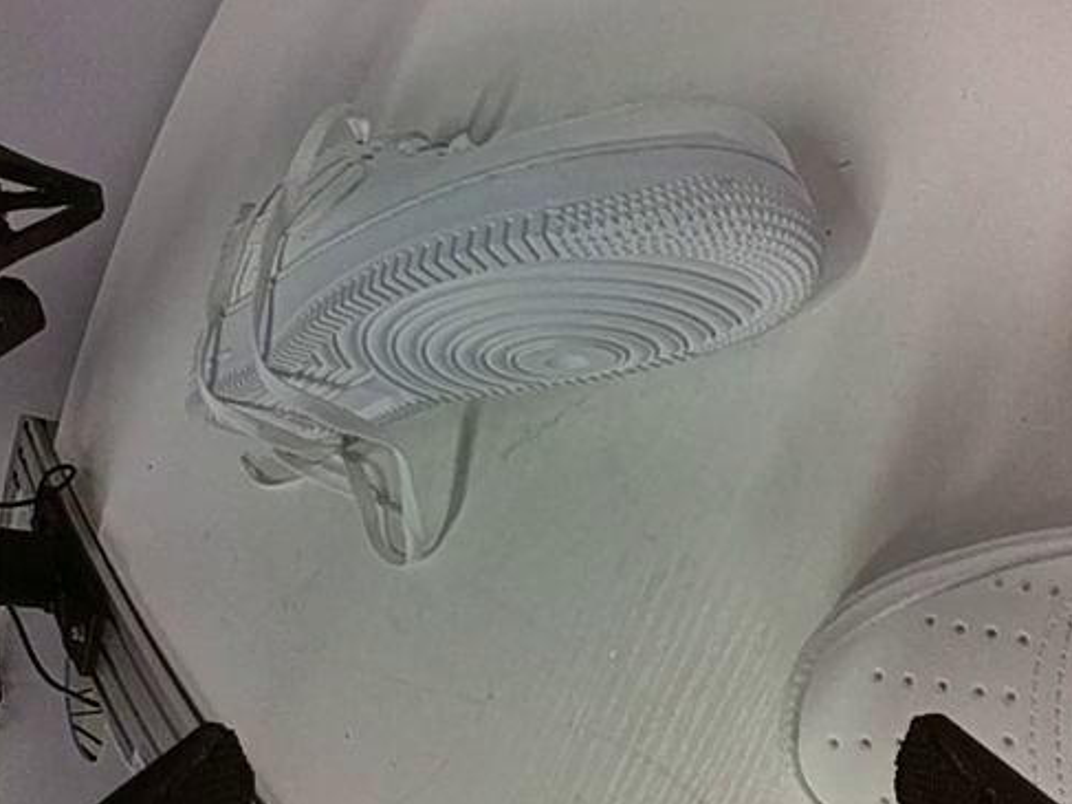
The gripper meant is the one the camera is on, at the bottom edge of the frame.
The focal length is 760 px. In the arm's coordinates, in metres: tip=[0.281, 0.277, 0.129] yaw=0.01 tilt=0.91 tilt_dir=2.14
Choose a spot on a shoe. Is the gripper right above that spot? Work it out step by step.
Shoe: at (417, 274)
Going straight down, the gripper lands at: (792, 689)
Offset right in the image ≈ -0.077 m
Offset up in the image ≈ 0.105 m
Image right, in the arm's axes = (cos(yaw), sin(yaw)) = (cos(0.01), sin(0.01)) = (1.000, 0.010)
Image up, in the arm's axes = (-sin(yaw), cos(yaw)) = (-0.010, 1.000)
Move = offset right · image right + offset up · image up = -0.077 · (1.000, 0.010) + 0.105 · (-0.010, 1.000) = (-0.078, 0.104) m
Target = tip + move = (0.281, 0.277) + (-0.078, 0.104) = (0.203, 0.381) m
Length of the move = √((-0.078)² + 0.104²) = 0.130 m
Lined up (within 0.02 m)? 0.130 ≥ 0.02, so no
